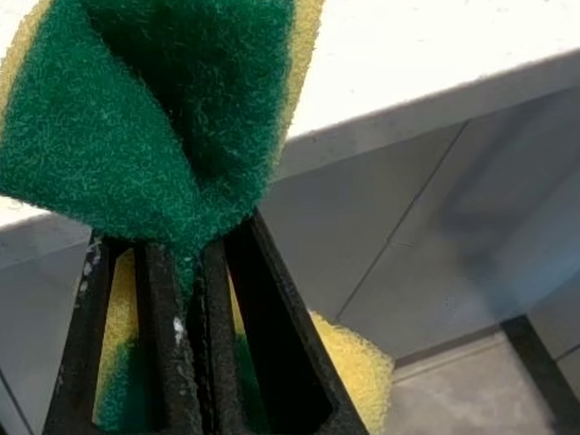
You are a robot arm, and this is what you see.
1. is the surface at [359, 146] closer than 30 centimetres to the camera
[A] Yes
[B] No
[B] No
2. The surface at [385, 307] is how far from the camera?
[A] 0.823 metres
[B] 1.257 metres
[A] 0.823 metres
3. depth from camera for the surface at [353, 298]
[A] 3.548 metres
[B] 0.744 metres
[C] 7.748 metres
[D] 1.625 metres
[B] 0.744 metres
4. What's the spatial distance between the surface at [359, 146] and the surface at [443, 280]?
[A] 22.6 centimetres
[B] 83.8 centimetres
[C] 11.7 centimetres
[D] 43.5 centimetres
[D] 43.5 centimetres
